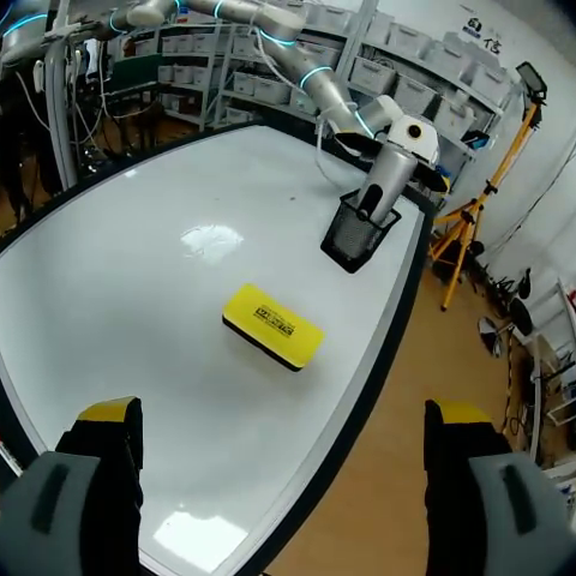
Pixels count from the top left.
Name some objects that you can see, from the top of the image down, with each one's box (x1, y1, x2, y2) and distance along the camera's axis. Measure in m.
gray storage bin: [233, 72, 254, 96], 1.760 m
gray storage bin: [290, 89, 318, 115], 1.637 m
gray storage bin: [433, 98, 475, 139], 1.135 m
yellow tripod: [430, 102, 541, 311], 1.352 m
black mesh pen holder: [320, 191, 401, 274], 0.347 m
yellow whiteboard eraser: [222, 284, 324, 371], 0.263 m

